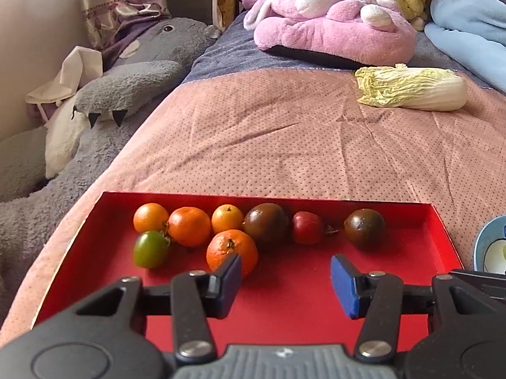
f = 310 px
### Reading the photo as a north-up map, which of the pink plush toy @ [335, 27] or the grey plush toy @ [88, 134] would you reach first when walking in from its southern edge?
the grey plush toy

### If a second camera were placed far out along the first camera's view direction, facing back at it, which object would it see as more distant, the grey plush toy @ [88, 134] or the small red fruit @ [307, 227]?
the small red fruit

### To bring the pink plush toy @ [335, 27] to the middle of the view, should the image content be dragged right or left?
left

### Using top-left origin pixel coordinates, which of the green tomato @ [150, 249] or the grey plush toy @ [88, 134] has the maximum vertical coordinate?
the green tomato

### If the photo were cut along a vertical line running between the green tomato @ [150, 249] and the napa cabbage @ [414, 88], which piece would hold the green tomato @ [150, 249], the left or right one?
left

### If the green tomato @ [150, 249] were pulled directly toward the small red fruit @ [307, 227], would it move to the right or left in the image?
right

